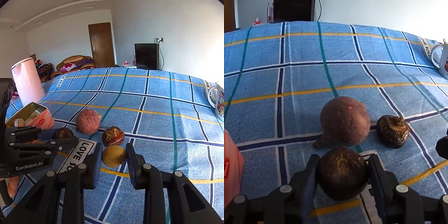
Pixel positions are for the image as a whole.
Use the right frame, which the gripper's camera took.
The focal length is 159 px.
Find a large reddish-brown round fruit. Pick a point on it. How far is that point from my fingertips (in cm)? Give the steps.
Where the fingertips would meet: pixel (343, 160), depth ≈ 13.1 cm
Large reddish-brown round fruit: pixel (346, 120), depth ≈ 13.4 cm
Ahead = object depth - fingertip depth = 13.4 - 13.1 = 0.3 cm
Right of the fingertips ≈ 0.2 cm
Down from the fingertips ≈ -3.3 cm
Distance = sqrt(ahead^2 + right^2 + down^2) = sqrt(0.3^2 + 0.2^2 + (-3.3)^2) = 3.3 cm
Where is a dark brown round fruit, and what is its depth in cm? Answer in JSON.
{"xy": [342, 175], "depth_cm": 10.1}
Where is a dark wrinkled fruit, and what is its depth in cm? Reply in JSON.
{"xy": [393, 131], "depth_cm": 16.0}
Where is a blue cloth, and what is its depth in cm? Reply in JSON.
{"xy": [296, 66], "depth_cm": 25.6}
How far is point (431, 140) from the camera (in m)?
0.181
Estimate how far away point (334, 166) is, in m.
0.103
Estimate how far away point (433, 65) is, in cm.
37.6
